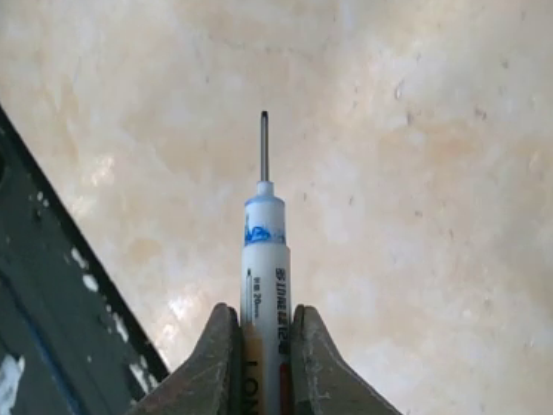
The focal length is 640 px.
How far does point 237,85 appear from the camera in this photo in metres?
0.290

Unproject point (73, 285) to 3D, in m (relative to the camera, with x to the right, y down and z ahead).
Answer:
(-0.113, 0.044, 0.358)

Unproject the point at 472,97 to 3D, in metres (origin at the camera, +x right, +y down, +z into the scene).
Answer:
(0.070, -0.039, 0.228)

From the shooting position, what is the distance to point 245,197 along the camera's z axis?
289mm

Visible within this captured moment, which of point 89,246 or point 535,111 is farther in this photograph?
point 89,246

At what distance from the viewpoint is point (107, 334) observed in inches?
13.51

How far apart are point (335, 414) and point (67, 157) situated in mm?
309

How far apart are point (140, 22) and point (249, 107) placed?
0.084 metres

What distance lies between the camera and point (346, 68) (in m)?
0.258

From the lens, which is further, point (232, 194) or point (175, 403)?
point (232, 194)

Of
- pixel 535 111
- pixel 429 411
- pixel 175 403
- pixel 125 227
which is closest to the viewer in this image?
pixel 175 403

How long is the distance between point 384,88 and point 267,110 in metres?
0.056

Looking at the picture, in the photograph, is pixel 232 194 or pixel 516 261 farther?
pixel 232 194

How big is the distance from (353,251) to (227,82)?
0.321 feet

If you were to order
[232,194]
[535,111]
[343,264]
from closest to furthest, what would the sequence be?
[535,111], [343,264], [232,194]

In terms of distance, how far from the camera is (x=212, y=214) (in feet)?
0.986

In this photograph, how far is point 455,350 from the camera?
233 millimetres

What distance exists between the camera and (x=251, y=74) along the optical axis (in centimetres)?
28.5

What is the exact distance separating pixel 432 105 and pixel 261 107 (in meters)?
0.079

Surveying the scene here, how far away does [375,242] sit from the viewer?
0.824 ft

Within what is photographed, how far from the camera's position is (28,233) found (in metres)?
0.381

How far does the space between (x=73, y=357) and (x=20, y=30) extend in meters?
0.194

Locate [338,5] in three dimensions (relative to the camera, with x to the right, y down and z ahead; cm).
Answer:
(2.5, -8.1, 25.9)
